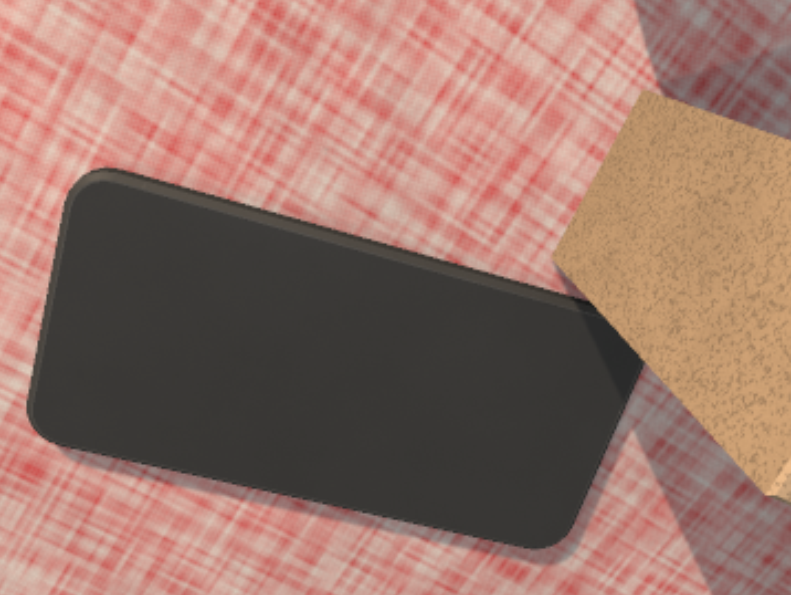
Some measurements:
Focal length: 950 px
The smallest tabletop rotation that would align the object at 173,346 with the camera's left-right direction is 18 deg.
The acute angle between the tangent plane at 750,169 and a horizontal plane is 90 deg.
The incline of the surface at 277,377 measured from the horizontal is 0 deg.
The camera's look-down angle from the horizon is 70 deg.
